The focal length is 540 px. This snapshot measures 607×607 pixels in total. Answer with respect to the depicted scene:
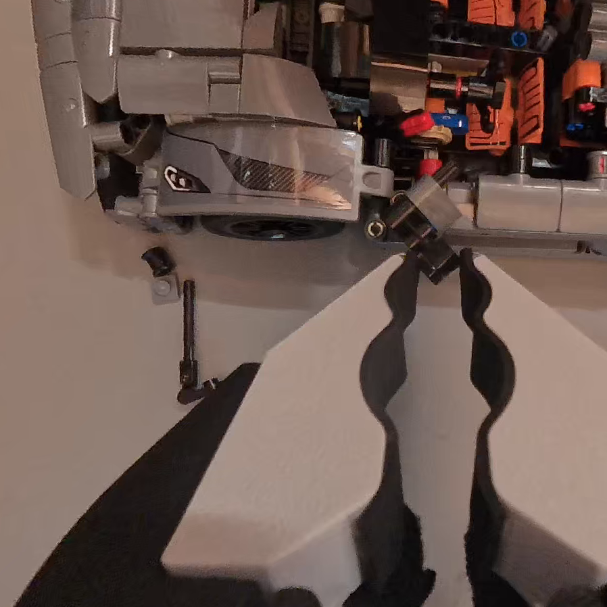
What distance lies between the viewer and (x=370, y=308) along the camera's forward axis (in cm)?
10.8

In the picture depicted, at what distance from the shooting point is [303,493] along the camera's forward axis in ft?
0.241

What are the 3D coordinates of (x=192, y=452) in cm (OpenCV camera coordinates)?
(-1.4, 2.1, 8.3)

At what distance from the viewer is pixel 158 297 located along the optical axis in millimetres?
203

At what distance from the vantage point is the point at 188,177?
0.158 metres

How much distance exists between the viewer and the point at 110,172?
177 mm

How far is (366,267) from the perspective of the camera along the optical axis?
0.197 metres

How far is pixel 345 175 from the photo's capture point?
5.79 inches

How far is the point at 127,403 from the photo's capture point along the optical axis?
0.202 metres

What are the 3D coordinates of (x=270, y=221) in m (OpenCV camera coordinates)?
(-0.007, -0.024, 0.170)

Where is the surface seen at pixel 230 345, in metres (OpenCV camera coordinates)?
(-0.022, 0.015, 0.200)

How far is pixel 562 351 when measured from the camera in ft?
0.292
